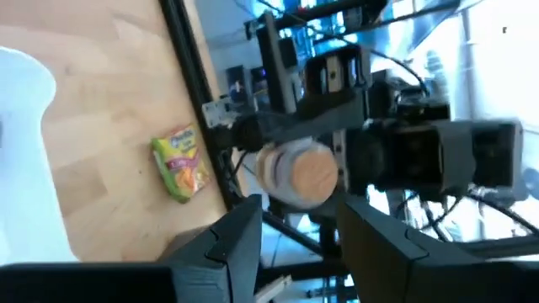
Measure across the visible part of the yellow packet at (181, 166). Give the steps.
Real size ≈ 10.5 cm
Endpoints: (171, 133), (191, 195)
Apparent size = √((191 − 171)² + (195 − 133)²) = 65 px
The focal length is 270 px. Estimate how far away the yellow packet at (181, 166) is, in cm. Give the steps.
Depth = focal length × real size ÷ apparent size = 270 × 10.5 ÷ 65 = 43.6 cm
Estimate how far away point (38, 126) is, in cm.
21.0
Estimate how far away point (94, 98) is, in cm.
33.5
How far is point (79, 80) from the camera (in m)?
0.319
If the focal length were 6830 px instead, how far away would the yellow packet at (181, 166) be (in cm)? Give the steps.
Depth = focal length × real size ÷ apparent size = 6830 × 10.5 ÷ 65 = 1103.3 cm
